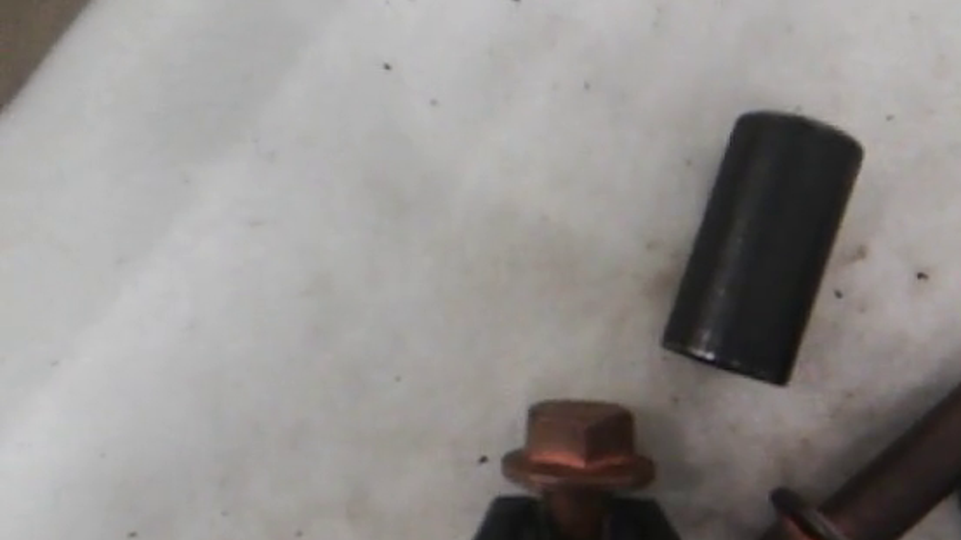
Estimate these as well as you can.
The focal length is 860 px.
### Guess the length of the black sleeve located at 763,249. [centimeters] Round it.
4

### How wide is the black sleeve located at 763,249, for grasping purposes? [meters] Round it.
0.02

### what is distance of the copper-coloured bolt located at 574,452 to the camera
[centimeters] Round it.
12

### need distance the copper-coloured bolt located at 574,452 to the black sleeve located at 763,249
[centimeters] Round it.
4

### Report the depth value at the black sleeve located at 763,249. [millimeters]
124

